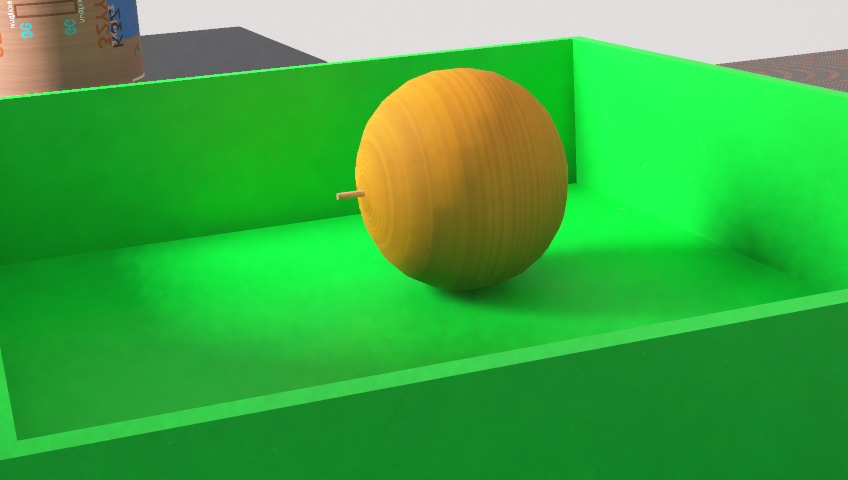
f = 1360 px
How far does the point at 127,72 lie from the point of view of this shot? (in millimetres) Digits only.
676
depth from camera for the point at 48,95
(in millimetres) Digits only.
582
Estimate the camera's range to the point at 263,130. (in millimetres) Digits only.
618
